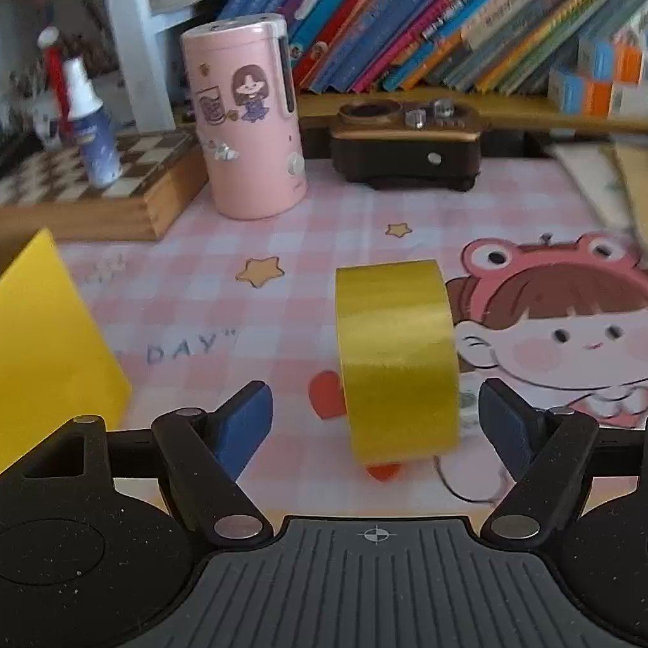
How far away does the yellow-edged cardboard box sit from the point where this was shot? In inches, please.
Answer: 6.3 in
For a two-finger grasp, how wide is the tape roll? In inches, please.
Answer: 1.6 in
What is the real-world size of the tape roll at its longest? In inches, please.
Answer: 3.1 in
